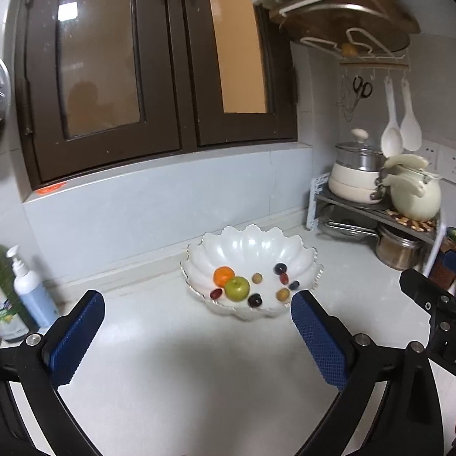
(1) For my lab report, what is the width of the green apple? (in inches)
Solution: 2
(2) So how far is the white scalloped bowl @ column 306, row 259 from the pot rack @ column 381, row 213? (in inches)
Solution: 10
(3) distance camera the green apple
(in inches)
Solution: 16
